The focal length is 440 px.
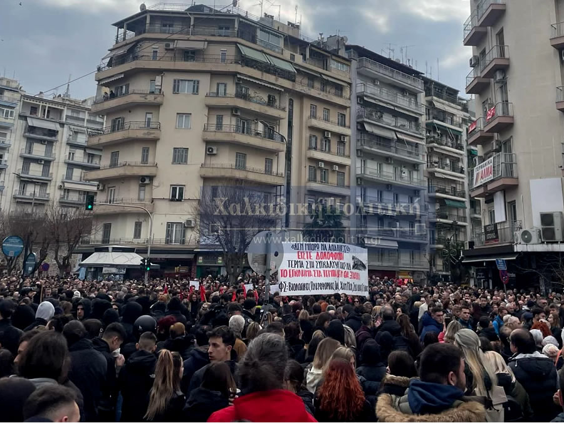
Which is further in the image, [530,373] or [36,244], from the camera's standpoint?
[36,244]

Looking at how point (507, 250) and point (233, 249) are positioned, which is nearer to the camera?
point (507, 250)

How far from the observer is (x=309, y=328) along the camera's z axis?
23.8 feet

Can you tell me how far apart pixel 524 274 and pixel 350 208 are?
2569 centimetres

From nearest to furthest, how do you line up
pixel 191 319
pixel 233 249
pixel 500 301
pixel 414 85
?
pixel 191 319
pixel 500 301
pixel 233 249
pixel 414 85

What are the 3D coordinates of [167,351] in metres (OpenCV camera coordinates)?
(-1.10, 1.34, 4.18)

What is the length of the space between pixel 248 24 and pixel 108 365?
45290 mm

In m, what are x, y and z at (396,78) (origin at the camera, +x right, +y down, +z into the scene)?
(14.12, -16.42, 54.53)

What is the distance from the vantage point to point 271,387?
95.6 inches

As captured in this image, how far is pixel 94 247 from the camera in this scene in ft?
137

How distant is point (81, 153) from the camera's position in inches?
2411

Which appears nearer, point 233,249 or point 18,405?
point 18,405

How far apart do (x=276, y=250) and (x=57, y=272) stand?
46259mm

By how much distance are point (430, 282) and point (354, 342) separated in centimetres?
4754

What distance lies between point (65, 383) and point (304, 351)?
3.49m

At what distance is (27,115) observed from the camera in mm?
57811

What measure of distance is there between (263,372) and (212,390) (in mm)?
1376

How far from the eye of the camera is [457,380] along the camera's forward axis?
2.91 metres

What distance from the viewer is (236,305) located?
812 centimetres

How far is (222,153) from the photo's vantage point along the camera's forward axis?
41796 mm

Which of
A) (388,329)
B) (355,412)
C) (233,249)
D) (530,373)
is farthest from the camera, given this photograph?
(233,249)

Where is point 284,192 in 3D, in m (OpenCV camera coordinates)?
(0.21, -1.91, 44.62)

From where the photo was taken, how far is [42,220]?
42312 mm
